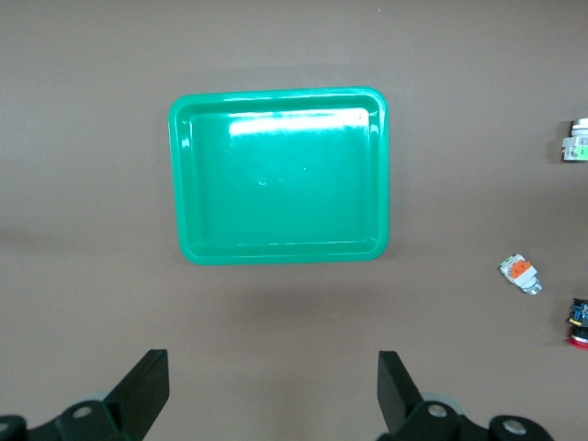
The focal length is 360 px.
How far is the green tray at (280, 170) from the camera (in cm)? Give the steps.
Actual span ~ 33.1 cm
Edges: (173, 180), (387, 172)
Span in the image = sqrt((387 - 173)**2 + (180 - 172)**2) = 214 px
Depth = focal length * actual span / span in the image = 360 * 33.1 / 214 = 55.7 cm
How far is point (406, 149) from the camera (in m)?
0.559
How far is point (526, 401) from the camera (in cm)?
61.8
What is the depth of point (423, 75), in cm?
54.0
